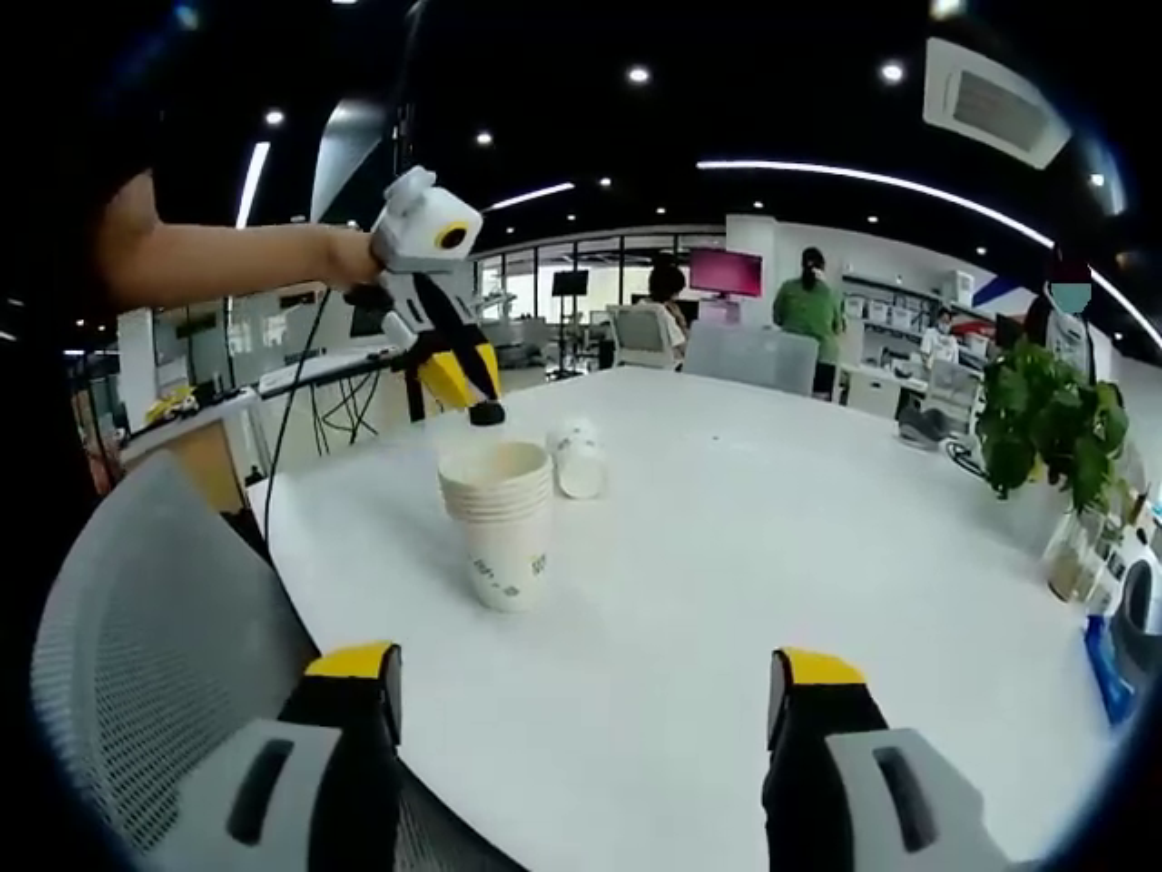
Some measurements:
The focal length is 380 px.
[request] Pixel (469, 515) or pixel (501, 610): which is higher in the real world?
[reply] pixel (469, 515)
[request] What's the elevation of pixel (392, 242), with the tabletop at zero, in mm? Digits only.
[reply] 269
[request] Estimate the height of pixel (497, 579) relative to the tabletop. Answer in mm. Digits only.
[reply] 37
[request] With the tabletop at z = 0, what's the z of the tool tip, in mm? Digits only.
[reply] 101
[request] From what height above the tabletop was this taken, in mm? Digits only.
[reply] 203
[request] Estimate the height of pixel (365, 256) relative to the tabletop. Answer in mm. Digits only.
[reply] 267
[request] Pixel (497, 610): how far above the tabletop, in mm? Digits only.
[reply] 0
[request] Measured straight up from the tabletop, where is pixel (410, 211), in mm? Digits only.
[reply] 293
